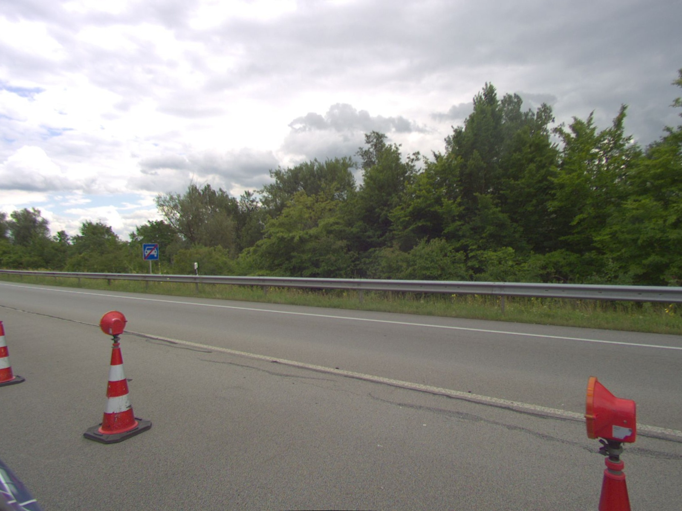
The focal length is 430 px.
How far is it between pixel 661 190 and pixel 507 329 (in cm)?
938

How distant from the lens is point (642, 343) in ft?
22.5

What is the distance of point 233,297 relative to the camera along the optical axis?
49.0 ft

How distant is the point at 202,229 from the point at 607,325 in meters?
44.5

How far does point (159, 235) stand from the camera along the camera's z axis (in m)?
47.8

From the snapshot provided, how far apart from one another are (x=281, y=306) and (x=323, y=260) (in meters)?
5.15

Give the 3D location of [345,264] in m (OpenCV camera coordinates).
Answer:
(0.22, 0.39, 19.37)

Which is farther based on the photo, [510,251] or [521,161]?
[521,161]

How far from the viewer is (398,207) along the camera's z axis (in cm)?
2078

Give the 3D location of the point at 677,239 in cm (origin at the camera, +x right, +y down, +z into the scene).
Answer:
(909, -41, 1171)

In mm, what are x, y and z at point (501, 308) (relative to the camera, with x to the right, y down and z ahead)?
(4289, 1362, 11471)

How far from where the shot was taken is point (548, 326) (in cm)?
849

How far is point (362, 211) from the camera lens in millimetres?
20259

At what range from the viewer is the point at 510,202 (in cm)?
1853

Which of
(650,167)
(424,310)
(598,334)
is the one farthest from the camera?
(650,167)

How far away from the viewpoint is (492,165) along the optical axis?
18.2 meters

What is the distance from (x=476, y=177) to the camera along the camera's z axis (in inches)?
689

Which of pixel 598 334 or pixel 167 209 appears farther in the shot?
pixel 167 209

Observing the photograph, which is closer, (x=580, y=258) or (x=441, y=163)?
(x=580, y=258)

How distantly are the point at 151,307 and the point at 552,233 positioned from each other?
49.3ft

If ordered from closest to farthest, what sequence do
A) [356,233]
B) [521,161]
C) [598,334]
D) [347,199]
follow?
[598,334], [521,161], [356,233], [347,199]

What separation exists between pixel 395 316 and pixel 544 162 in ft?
34.1

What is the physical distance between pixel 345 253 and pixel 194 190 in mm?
35593
